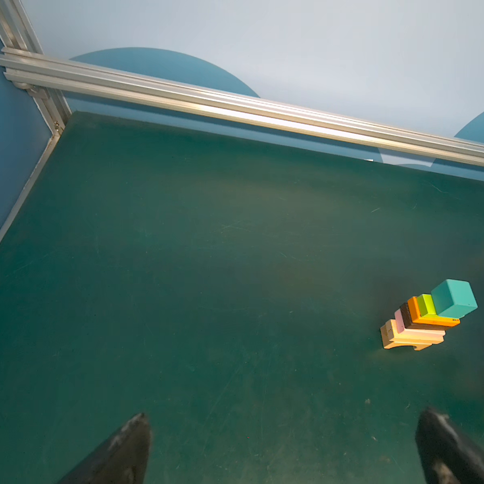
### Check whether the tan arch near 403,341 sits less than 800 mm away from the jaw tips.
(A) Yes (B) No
(A) Yes

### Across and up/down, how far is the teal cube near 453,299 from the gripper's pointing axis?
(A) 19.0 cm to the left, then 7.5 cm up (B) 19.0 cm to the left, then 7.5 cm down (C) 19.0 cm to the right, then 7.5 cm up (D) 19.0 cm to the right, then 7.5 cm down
(D) 19.0 cm to the right, then 7.5 cm down

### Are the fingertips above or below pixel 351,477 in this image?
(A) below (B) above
(B) above

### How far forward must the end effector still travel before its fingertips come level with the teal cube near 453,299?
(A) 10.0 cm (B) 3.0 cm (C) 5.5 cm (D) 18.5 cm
(D) 18.5 cm

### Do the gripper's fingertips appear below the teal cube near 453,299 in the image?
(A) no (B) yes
(B) yes

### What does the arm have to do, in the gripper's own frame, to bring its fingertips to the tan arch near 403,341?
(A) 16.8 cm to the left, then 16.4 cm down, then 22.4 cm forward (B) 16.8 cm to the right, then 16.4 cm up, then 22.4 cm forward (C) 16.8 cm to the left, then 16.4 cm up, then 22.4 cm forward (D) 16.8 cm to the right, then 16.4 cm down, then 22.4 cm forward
(D) 16.8 cm to the right, then 16.4 cm down, then 22.4 cm forward

